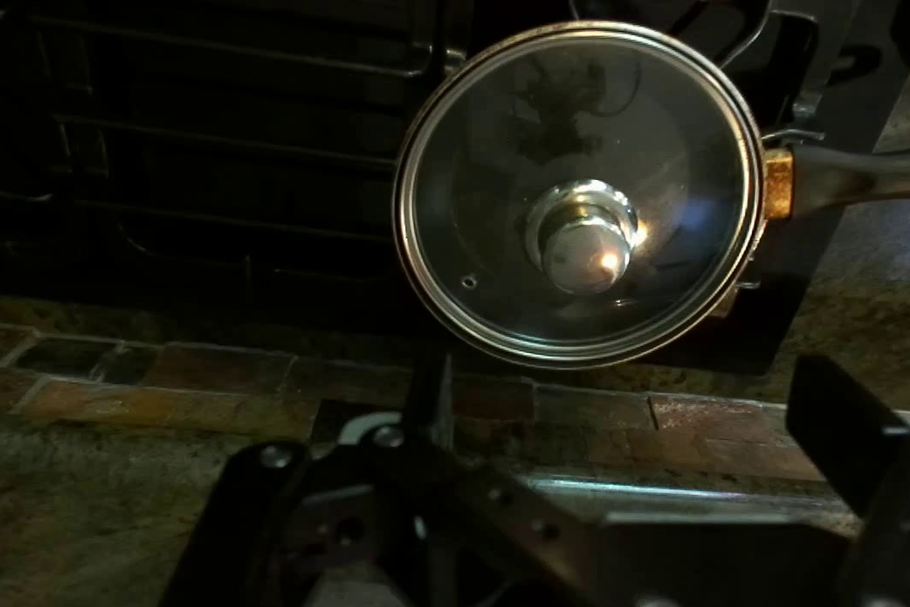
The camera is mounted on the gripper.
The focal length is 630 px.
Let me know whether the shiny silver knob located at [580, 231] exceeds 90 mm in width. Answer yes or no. no
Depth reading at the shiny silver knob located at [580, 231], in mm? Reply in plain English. 302 mm from the camera.
